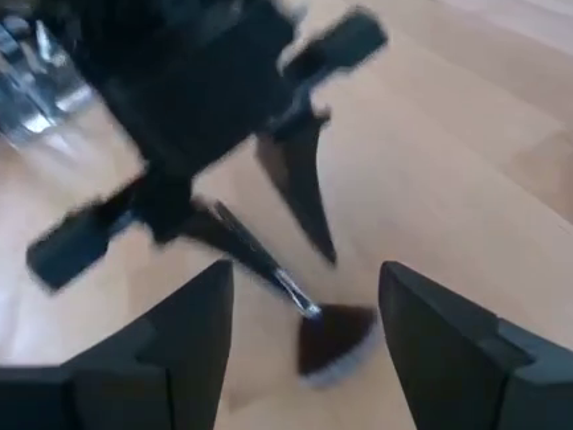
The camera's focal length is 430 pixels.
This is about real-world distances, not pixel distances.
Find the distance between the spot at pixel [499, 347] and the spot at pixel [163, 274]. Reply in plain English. From the spot at pixel [499, 347] to the spot at pixel [163, 274] it is 24.6 cm.
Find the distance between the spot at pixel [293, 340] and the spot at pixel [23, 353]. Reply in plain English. From the spot at pixel [293, 340] to the spot at pixel [23, 353] it is 19.3 cm.
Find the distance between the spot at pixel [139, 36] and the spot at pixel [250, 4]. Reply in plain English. From the spot at pixel [139, 36] to the spot at pixel [250, 4] it is 3.8 cm.
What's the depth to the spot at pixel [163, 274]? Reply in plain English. The spot at pixel [163, 274] is at a depth of 28.2 cm.
